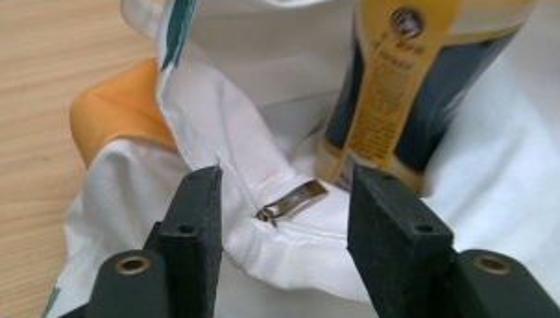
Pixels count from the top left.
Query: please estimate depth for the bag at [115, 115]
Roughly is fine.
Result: Somewhere near 17 cm.
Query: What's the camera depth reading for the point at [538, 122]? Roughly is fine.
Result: Roughly 20 cm from the viewpoint.
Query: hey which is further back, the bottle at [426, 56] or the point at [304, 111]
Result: The point at [304, 111], it's more distant.
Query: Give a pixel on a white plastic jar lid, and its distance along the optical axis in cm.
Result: I can't spot any white plastic jar lid.
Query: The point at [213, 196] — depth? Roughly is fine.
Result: About 9 cm from the camera.
